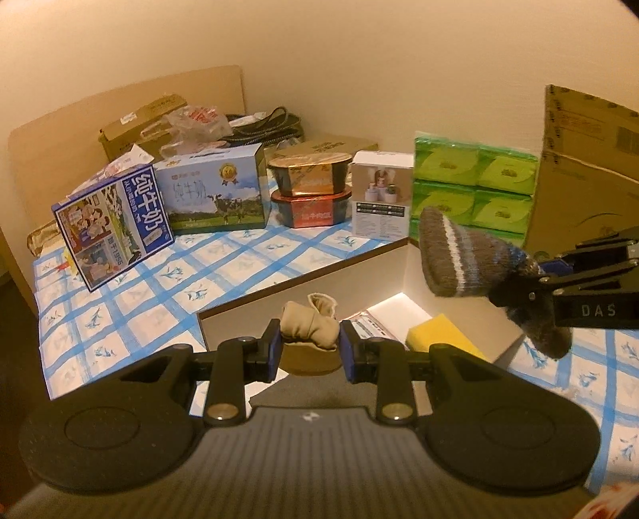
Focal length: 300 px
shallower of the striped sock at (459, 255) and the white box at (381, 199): The striped sock.
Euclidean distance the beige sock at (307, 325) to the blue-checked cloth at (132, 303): 0.549 metres.
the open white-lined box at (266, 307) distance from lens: 0.384 metres.
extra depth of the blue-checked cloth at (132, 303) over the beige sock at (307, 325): 0.400 metres.
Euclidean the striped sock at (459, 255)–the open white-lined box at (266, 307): 0.269 metres.
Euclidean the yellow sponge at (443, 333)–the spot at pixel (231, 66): 1.722 metres.
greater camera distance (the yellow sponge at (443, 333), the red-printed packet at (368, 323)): The red-printed packet.
